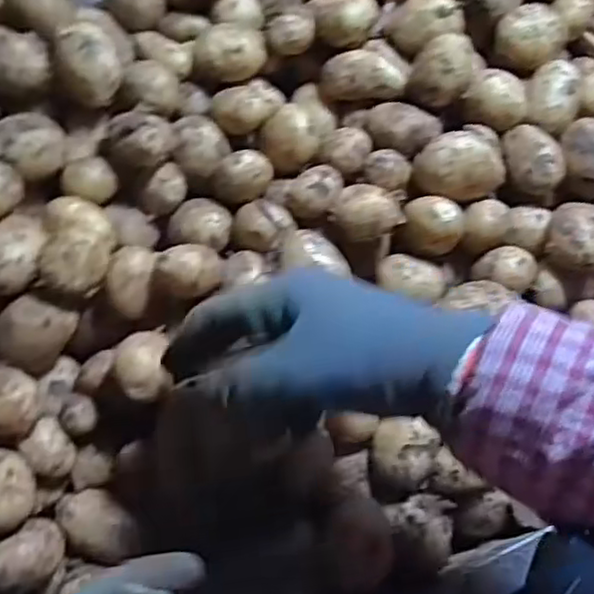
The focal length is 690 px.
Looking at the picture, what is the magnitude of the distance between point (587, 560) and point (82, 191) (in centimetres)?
37.7

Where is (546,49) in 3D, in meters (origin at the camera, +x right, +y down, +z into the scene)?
(0.179, -0.178, 0.493)

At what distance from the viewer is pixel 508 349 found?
0.965ft

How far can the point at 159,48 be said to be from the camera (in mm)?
507

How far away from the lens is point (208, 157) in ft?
1.627

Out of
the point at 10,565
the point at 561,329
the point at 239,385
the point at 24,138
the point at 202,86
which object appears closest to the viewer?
the point at 561,329

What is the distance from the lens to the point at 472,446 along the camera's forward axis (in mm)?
304

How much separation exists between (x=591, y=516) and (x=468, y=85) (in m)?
0.308

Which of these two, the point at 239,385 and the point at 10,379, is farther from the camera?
the point at 10,379

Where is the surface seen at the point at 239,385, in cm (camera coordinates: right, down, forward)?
(-2.8, 4.4, 34.3)

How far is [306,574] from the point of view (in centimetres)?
43.4

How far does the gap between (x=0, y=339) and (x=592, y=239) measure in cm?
38.4

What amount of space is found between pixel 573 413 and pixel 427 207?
0.202m

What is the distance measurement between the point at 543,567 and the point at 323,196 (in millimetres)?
267

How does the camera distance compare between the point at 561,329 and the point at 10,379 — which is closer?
the point at 561,329

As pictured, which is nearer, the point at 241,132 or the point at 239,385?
the point at 239,385

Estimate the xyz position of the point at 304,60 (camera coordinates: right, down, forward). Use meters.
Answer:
(0.006, -0.181, 0.528)

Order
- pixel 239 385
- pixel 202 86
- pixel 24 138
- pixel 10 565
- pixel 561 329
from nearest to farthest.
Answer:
pixel 561 329 < pixel 239 385 < pixel 10 565 < pixel 24 138 < pixel 202 86

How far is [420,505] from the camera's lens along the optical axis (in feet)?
1.444

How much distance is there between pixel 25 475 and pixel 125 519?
0.072m

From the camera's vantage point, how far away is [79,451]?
0.460m

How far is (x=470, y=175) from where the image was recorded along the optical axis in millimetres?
462

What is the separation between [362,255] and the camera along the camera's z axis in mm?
490
